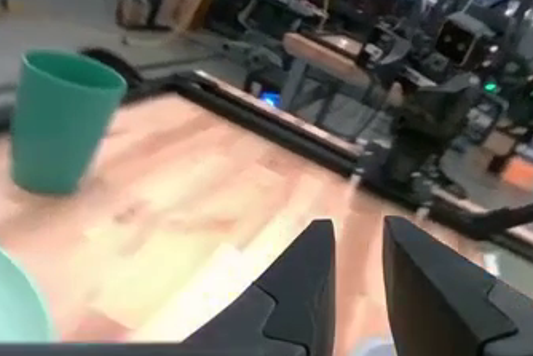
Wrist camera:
**Question:** In the direction the gripper is pointing, would moving 18 in take the fingertips beyond the teal cup? Answer yes or no.
**Answer:** Yes.

**Question:** Is the end effector offset to the left relative to the teal cup? Answer yes or no.
**Answer:** No.

